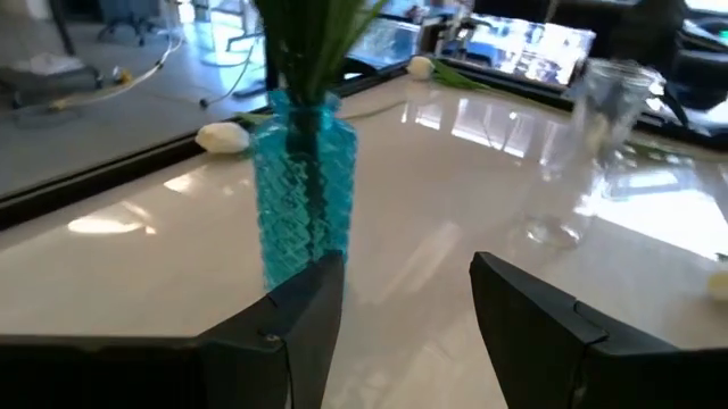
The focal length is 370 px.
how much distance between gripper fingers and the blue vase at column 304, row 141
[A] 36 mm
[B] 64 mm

[B]

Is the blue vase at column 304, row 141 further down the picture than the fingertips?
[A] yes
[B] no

[B]

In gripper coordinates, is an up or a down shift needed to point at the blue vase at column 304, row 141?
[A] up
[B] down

[A]

